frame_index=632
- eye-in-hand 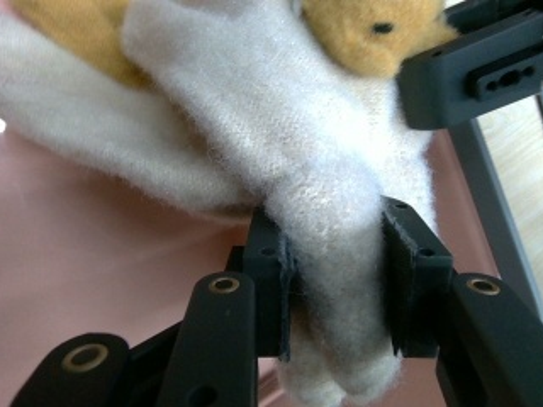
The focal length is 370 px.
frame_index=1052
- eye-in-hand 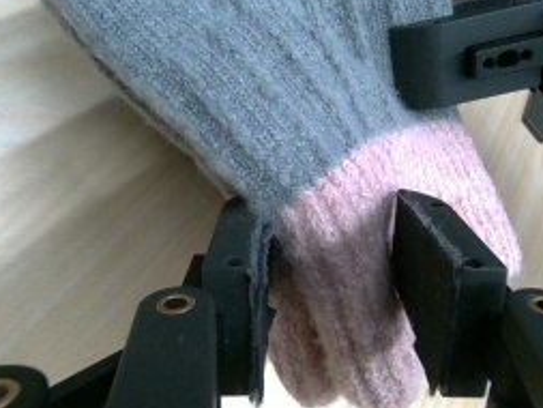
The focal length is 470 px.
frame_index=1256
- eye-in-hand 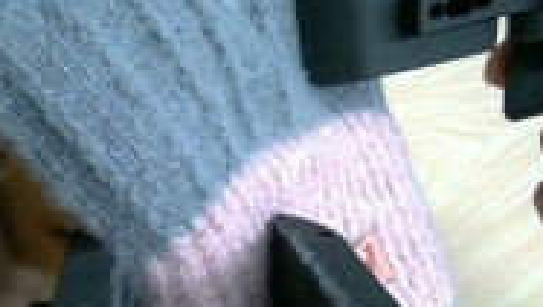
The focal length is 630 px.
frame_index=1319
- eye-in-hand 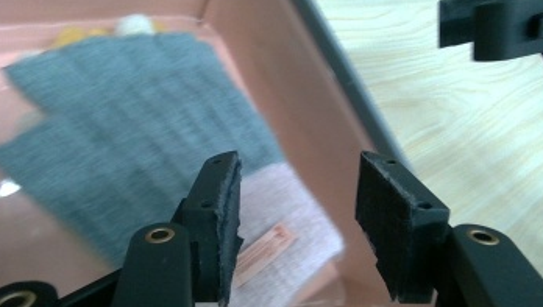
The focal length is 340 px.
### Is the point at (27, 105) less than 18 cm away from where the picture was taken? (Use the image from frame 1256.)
Yes.

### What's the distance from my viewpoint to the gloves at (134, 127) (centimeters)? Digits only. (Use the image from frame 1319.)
16.0

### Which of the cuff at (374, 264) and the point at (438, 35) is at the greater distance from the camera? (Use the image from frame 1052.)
point at (438, 35)

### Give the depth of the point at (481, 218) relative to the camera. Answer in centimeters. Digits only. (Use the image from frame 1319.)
31.8

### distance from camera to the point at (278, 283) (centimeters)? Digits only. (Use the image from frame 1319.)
13.0

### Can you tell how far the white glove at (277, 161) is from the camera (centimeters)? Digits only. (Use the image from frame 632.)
9.0

